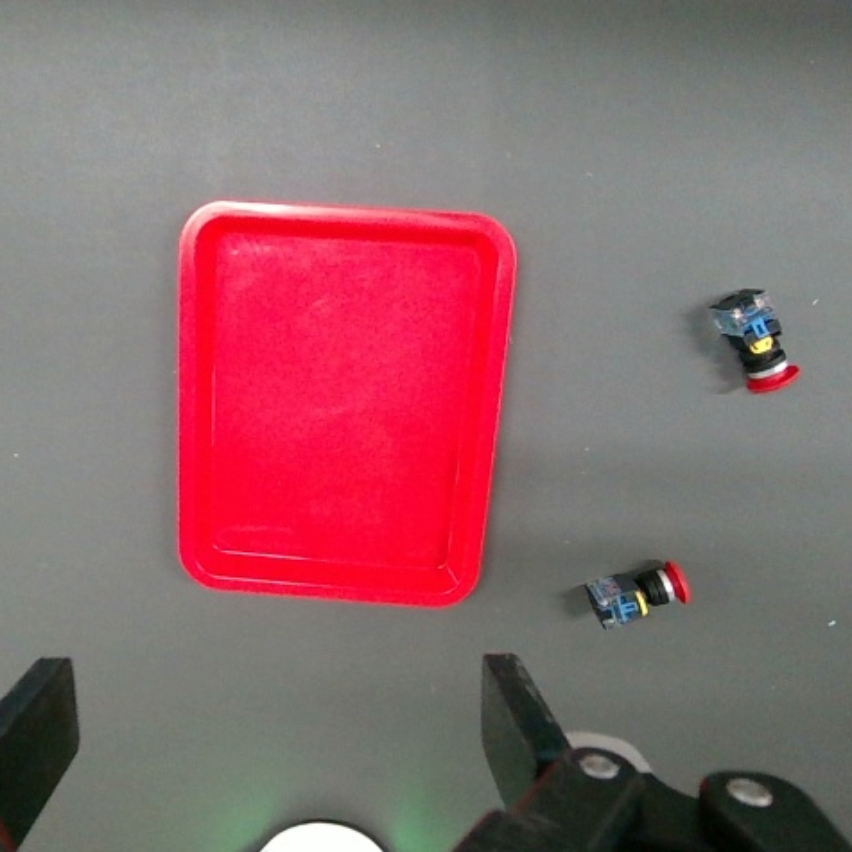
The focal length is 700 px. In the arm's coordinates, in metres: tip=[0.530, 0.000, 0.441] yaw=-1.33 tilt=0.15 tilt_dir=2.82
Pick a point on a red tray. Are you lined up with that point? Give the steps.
Red tray: pixel (347, 420)
Spot straight below the gripper: (354, 398)
Offset right in the picture ≈ -0.008 m
Offset up in the picture ≈ -0.020 m
Picture right, in the arm's axes = (cos(yaw), sin(yaw)) = (cos(-1.33), sin(-1.33)) = (0.238, -0.971)
Picture up, in the arm's axes = (-sin(yaw), cos(yaw)) = (0.971, 0.238)
Move = offset right × picture right + offset up × picture up = -0.008 × (0.238, -0.971) + (-0.020) × (0.971, 0.238) = (-0.021, 0.003) m
New position = tip + move = (0.530, 0.000) + (-0.021, 0.003) = (0.509, 0.003) m
Distance to move = √((-0.021)² + 0.003²) = 0.021 m
Lined up (within 0.02 m)? 0.021 ≥ 0.02, so no
